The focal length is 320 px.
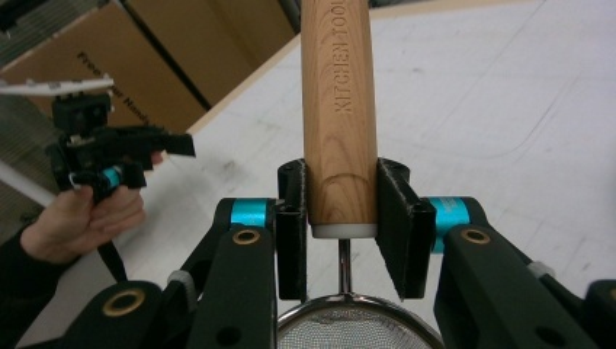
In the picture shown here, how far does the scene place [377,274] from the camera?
0.679 ft

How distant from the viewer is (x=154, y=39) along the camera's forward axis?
165.3 cm

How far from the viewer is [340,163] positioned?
0.08 meters

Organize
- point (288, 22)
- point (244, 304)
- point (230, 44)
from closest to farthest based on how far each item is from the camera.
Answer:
point (244, 304), point (230, 44), point (288, 22)

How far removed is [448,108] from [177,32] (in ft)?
5.77

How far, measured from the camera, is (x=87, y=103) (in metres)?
0.31

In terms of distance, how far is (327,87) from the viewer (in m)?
0.09

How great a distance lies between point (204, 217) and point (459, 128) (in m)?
0.27

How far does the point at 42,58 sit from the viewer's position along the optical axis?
4.973ft

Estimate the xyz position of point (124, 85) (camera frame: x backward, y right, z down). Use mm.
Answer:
(-1672, -978, -473)

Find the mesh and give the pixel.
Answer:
(355, 330)

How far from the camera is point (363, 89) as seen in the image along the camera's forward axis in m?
0.09

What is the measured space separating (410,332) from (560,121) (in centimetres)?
21.7

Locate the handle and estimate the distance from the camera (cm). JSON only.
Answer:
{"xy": [339, 109], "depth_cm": 8.5}

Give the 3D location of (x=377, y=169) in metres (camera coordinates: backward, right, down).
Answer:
(-0.085, 0.019, -0.001)

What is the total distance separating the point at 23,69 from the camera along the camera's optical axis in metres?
1.50

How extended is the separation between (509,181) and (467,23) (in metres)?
0.25

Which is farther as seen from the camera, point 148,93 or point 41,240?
point 148,93

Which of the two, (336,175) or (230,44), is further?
(230,44)
